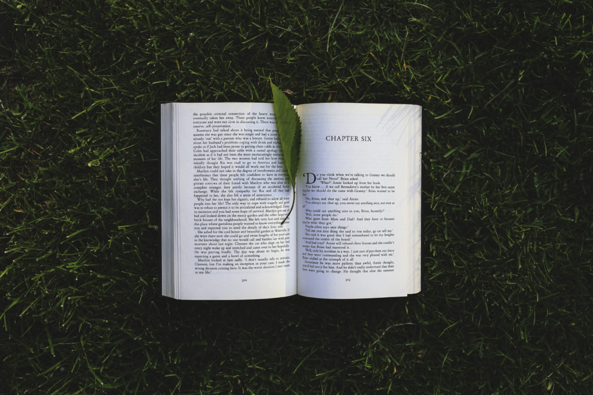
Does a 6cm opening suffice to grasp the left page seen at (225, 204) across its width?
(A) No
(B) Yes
A
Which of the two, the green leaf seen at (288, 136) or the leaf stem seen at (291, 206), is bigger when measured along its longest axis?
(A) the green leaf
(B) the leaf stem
A
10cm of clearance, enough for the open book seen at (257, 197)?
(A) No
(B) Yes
A
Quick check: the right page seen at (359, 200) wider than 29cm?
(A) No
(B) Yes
A
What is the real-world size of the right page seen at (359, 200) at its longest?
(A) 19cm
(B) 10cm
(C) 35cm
A
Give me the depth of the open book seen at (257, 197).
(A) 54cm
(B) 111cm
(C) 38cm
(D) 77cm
A
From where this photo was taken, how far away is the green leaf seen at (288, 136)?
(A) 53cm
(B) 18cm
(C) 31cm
A
